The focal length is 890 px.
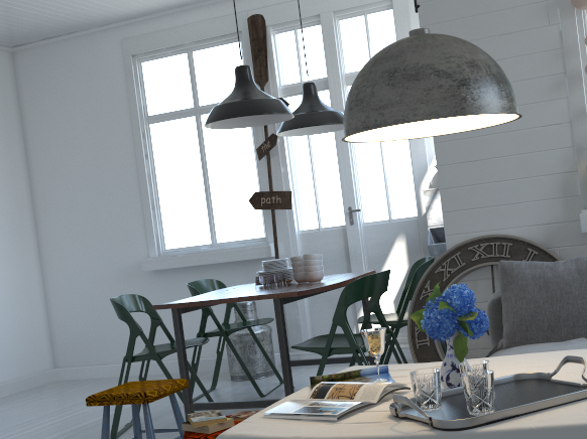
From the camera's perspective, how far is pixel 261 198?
28.1 ft

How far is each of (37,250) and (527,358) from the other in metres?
7.61

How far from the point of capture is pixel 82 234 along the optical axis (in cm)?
974

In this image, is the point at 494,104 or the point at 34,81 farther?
the point at 34,81

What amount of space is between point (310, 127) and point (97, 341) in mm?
3600

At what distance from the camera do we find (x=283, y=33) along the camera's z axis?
28.6 feet

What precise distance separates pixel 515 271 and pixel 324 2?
4.32 meters

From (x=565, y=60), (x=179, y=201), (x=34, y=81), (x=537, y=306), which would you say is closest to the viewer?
(x=537, y=306)

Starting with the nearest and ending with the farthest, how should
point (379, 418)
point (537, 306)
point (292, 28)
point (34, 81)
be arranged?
point (379, 418), point (537, 306), point (292, 28), point (34, 81)

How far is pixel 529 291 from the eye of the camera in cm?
482

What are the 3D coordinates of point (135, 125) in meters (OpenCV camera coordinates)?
(-1.62, -0.97, 9.38)

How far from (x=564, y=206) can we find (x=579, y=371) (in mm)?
2518

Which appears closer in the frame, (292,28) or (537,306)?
(537,306)

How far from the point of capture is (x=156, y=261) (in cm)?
916

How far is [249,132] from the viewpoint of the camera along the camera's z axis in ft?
29.3

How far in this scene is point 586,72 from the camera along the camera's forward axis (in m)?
5.11

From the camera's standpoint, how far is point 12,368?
9.42m

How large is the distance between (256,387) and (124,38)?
415 cm

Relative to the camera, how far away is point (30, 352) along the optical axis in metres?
9.68

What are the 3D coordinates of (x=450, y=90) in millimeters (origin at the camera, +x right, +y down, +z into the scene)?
(473, -391, 2689)

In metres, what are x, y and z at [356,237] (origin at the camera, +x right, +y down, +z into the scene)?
(0.60, 0.17, 8.40)

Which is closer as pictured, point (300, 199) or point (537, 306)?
point (537, 306)

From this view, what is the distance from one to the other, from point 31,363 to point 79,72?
3.14m
